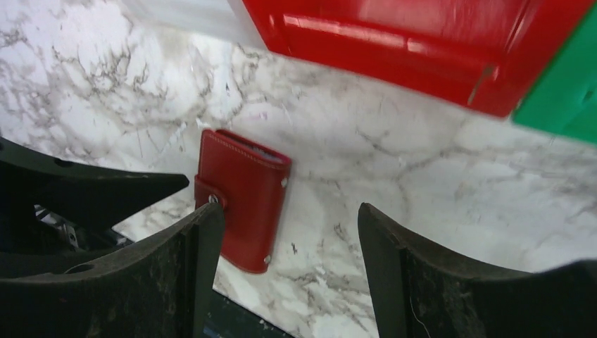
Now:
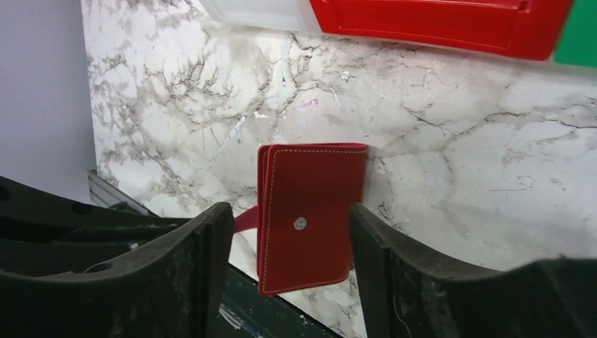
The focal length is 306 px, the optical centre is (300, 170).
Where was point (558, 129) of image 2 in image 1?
[506, 170]
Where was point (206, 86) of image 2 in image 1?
[136, 83]
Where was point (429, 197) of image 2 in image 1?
hidden
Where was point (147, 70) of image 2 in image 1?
[58, 55]
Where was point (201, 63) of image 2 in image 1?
[127, 55]
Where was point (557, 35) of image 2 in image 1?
[517, 100]
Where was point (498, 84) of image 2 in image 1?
[454, 121]
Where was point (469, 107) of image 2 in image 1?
[425, 140]
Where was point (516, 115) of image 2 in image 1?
[469, 152]
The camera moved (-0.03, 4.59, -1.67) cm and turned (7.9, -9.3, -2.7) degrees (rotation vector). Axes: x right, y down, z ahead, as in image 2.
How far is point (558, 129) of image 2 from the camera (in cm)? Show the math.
In image 1: (506, 170)
Lens distortion: small
Corrected for the turn = (506, 170) rotated by (-7.9, 9.3, 2.7) degrees = (590, 228)
Shift in y = 228 - 129 = 99 px
Pixels from centre = 228 - 170 = 58 px
Depth = (focal length * move down - pixels from centre * move ahead) / shift = (306 * 4.59 - 58 * (-1.67)) / 99 = (1404.54 - (-96.86)) / 99 = 1501.4 / 99 = 15.2 cm
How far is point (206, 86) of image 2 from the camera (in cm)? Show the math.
In image 1: (136, 83)
Lens distortion: small
Corrected for the turn = (136, 83) rotated by (-7.9, 9.3, 2.7) degrees = (202, 126)
Shift in y = 126 - 86 = 40 px
Pixels from centre = 126 - 170 = -44 px
Depth = (focal length * move down - pixels from centre * move ahead) / shift = (306 * 4.59 - (-44) * (-1.67)) / 40 = (1404.54 - 73.48) / 40 = 1331.06 / 40 = 33.3 cm
